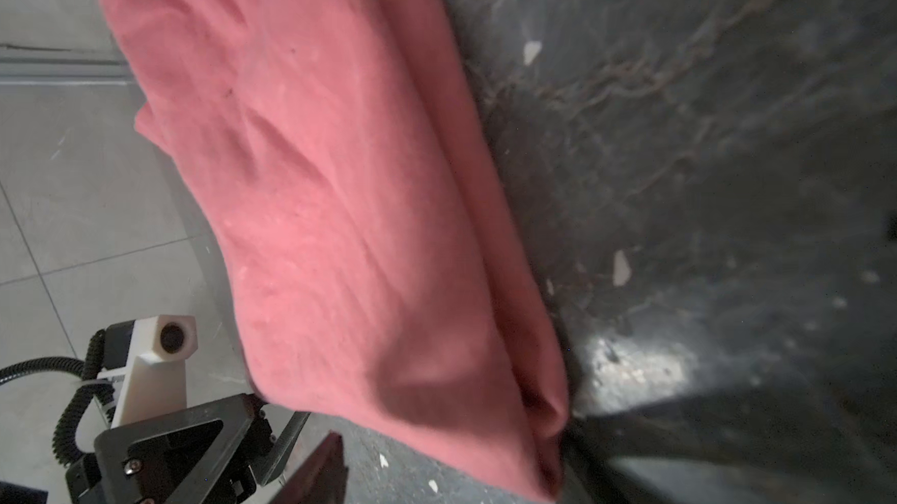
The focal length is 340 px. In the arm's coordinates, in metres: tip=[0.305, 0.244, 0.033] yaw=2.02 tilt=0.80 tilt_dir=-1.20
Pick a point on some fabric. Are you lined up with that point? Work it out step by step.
Fabric: pixel (308, 112)
Where the gripper would land if it went straight down: (449, 449)
Gap right in the image: about -0.041 m
Gap up in the image: about 0.081 m
Image right, in the arm's axes = (cos(yaw), sin(yaw)) = (cos(2.02), sin(2.02)) = (-0.434, 0.901)
Image up, in the arm's axes = (-sin(yaw), cos(yaw)) = (-0.901, -0.434)
Move = gap right * image right + gap up * image up = -0.041 * (-0.434, 0.901) + 0.081 * (-0.901, -0.434) = (-0.055, -0.072) m
Target = tip + move = (0.305, 0.244) + (-0.055, -0.072) = (0.250, 0.172) m
Length of the move = sqrt((-0.055)^2 + (-0.072)^2) = 0.091 m
Lined up (within 0.02 m)? 0.091 >= 0.02, so no
